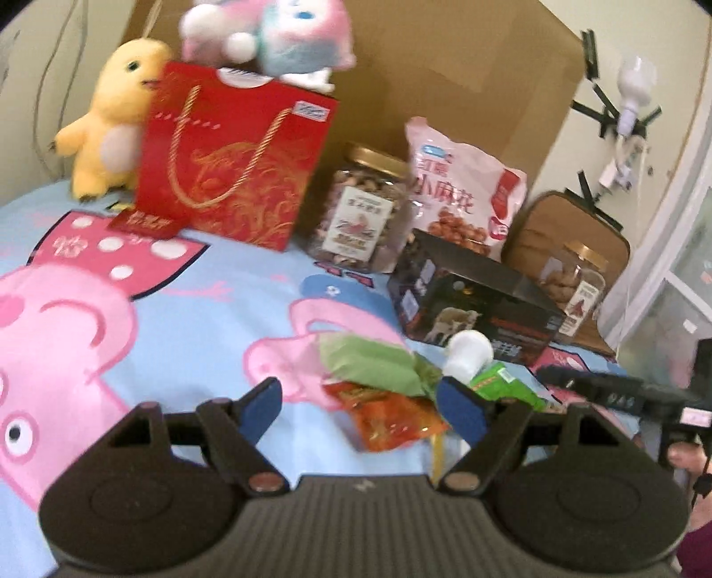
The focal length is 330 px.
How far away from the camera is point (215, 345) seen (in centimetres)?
22.4

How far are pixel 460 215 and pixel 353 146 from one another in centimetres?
17.8

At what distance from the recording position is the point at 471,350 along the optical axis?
297mm

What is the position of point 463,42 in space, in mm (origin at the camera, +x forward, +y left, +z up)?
(363, -148, 394)

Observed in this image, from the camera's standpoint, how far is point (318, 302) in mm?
326

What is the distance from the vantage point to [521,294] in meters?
0.34

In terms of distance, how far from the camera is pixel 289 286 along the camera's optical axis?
330 mm

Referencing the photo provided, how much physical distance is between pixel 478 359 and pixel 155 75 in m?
0.46

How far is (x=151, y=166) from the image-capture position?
29.5 centimetres

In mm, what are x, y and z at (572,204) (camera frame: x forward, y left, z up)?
(524, -400, 195)

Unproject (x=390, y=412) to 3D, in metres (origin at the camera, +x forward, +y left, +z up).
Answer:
(0.224, -0.018, -0.075)

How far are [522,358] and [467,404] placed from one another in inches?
12.11

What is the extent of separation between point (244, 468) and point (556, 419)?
0.08 metres

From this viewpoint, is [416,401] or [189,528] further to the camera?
[416,401]

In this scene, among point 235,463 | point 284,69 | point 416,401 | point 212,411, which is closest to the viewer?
point 235,463

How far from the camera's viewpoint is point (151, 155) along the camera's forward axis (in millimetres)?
288

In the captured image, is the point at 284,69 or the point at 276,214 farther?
the point at 276,214

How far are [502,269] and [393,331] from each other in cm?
18.8

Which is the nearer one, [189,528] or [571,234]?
[189,528]

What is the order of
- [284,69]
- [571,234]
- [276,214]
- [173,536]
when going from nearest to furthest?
[173,536] → [284,69] → [276,214] → [571,234]

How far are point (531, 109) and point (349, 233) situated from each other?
38.4cm

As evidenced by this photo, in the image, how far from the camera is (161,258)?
279mm

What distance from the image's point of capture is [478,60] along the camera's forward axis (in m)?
0.38
